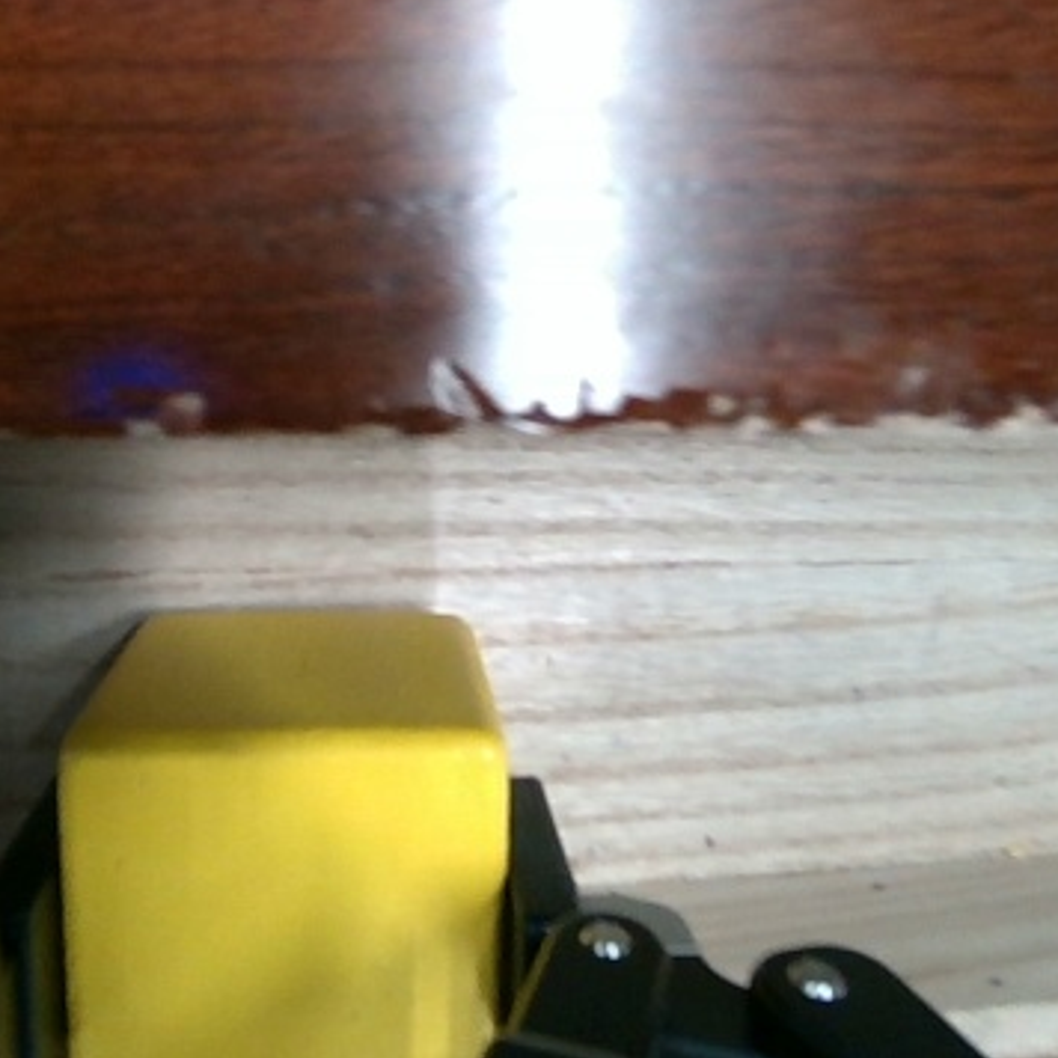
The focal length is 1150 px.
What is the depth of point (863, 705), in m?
0.200
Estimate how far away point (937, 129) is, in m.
0.097
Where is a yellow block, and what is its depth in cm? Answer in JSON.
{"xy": [286, 774], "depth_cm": 12.7}
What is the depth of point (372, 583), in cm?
18.4
